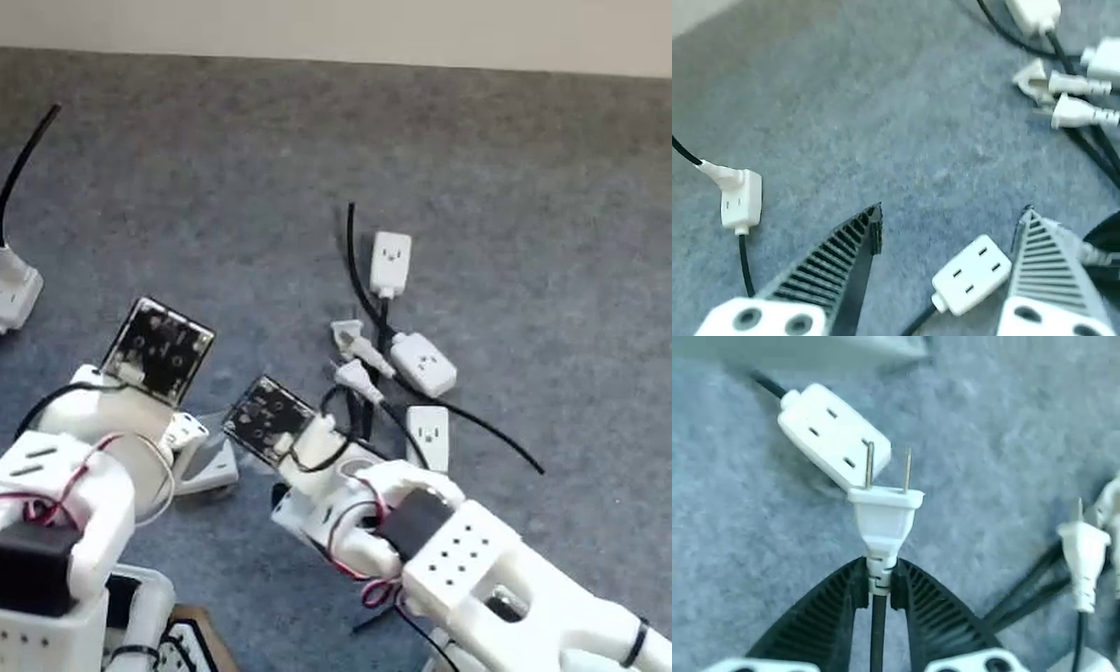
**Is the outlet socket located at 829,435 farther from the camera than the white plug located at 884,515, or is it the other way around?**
outlet socket

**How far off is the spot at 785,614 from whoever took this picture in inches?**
3.7

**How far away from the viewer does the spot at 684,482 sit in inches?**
6.4

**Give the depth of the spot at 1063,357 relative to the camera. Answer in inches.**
7.9

